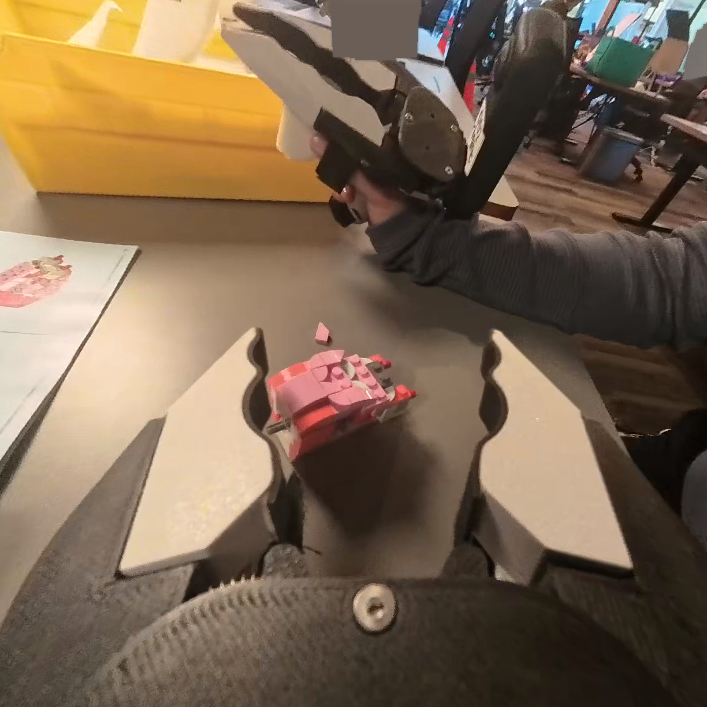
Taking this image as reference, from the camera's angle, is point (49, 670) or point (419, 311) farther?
point (419, 311)

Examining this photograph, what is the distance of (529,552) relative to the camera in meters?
0.060

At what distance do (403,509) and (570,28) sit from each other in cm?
528.4

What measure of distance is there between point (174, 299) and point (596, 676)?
265 mm

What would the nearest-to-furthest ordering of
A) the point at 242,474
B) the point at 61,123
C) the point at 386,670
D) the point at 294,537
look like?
the point at 386,670, the point at 242,474, the point at 294,537, the point at 61,123

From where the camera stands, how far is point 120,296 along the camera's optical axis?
241 mm

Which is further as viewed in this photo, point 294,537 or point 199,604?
point 294,537

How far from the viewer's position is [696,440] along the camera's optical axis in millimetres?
334

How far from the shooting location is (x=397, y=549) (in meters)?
0.157

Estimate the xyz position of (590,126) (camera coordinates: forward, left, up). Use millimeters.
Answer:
(4307, -2971, 2815)

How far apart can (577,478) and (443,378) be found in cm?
17.1

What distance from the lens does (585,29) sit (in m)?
4.707

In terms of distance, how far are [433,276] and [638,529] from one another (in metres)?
0.264

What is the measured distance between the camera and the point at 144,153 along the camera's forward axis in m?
0.303

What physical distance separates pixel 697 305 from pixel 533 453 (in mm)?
310

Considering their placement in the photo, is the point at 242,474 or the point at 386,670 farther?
the point at 242,474

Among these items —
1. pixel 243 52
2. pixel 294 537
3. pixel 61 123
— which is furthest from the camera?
pixel 61 123

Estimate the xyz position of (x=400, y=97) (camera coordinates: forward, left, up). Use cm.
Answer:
(25.0, -3.4, 17.6)

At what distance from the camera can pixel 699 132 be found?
199.7 centimetres

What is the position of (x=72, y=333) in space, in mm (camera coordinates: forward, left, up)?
(212, 156, 10)

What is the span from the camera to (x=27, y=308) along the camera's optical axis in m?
0.220

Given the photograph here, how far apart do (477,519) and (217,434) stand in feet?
0.204

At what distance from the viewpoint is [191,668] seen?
45 millimetres
